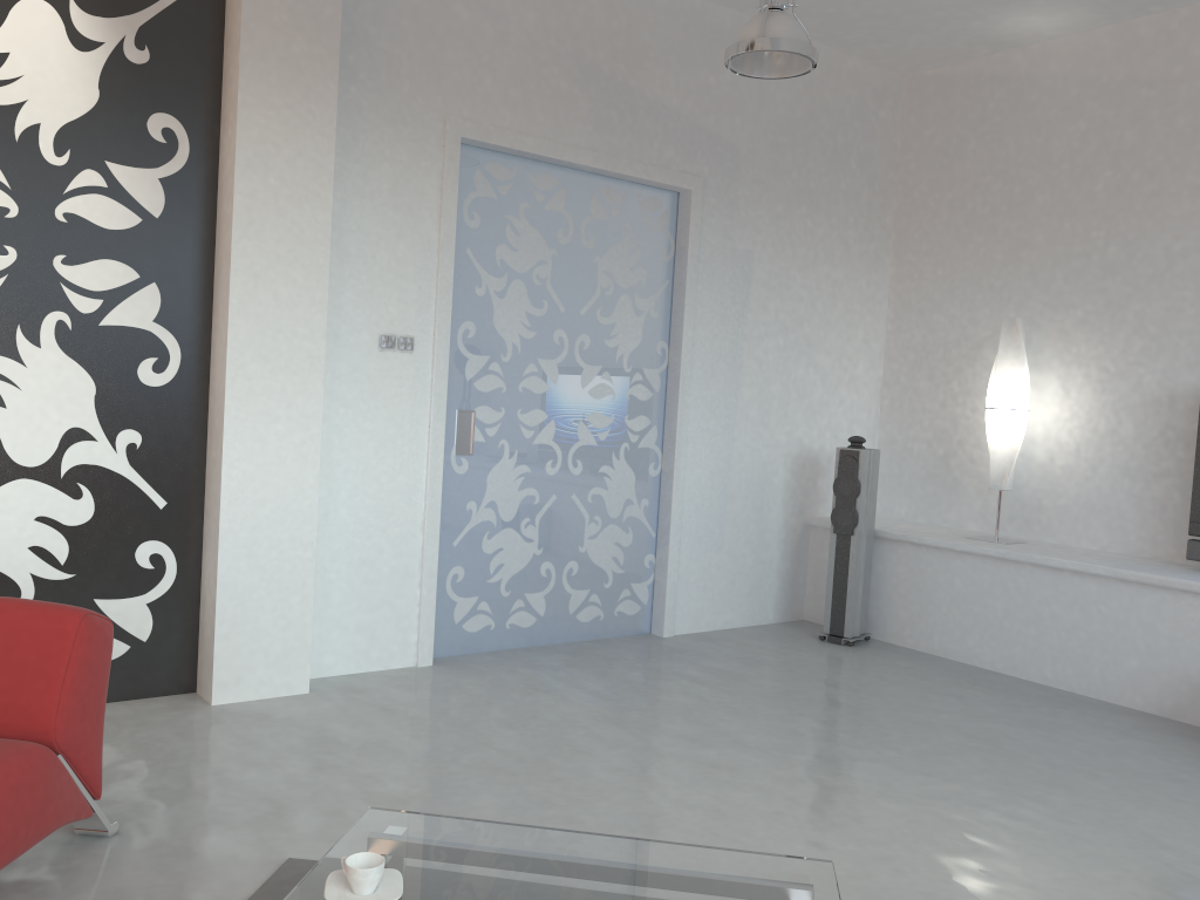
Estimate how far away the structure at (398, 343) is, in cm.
468.6
